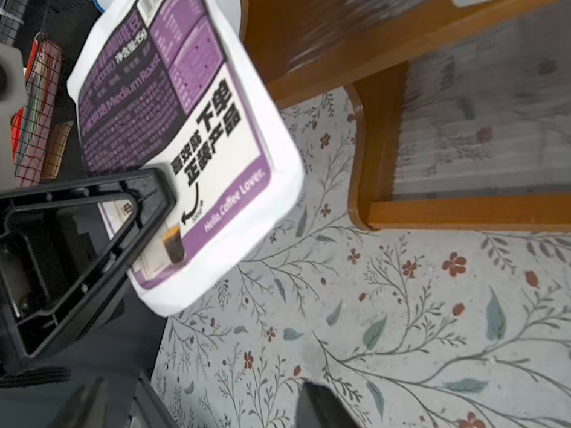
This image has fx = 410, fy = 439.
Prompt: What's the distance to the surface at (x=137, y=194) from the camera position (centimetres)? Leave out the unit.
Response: 13.5

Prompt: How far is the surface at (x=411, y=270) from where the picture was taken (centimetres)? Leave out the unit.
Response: 35.2

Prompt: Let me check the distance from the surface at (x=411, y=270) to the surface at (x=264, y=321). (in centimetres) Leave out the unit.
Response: 18.9

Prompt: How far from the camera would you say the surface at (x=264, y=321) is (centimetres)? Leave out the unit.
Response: 47.5

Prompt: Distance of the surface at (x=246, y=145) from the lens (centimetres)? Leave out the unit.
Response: 11.0

